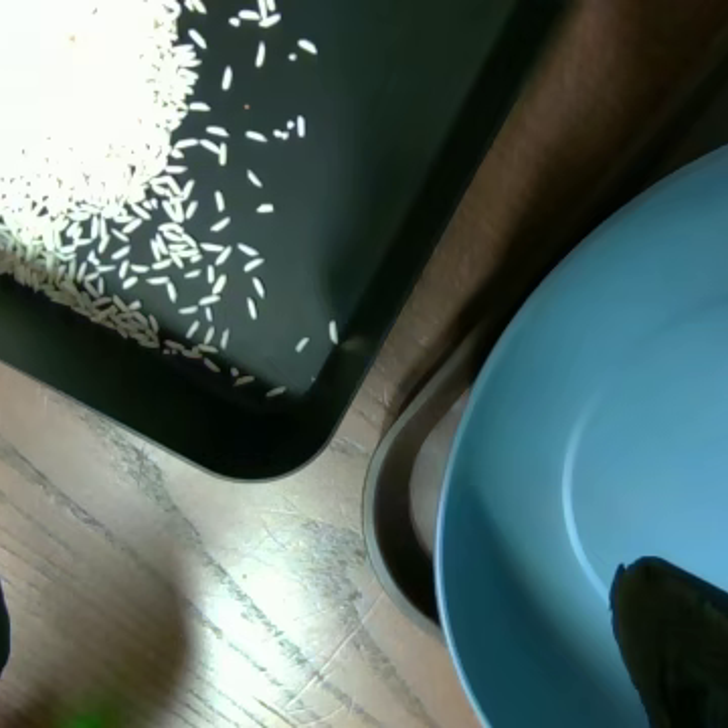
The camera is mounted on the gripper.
- Q: in the gripper frame, how should the end effector translate to align with the black tray at <405, 92>?
- right: 2.9 centimetres, then up: 6.0 centimetres
- would 7 centimetres of forward travel leave the gripper short of the black tray at <405, 92>
(Y/N)
- Y
